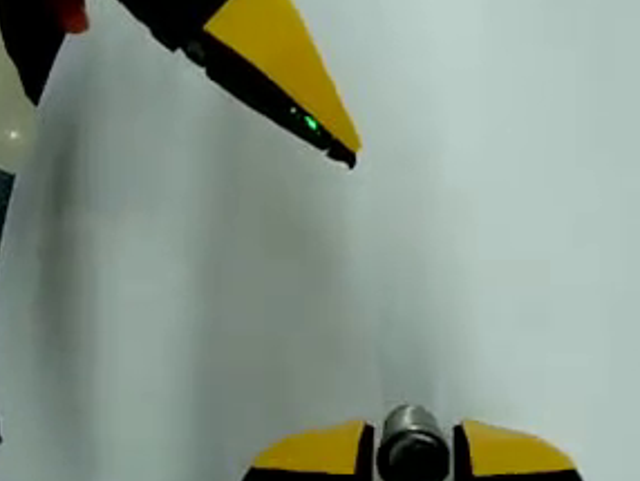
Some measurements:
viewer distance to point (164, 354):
161 mm
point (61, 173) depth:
192 mm
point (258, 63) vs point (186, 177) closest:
Point (258, 63)
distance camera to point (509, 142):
163 mm
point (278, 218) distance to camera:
169 mm
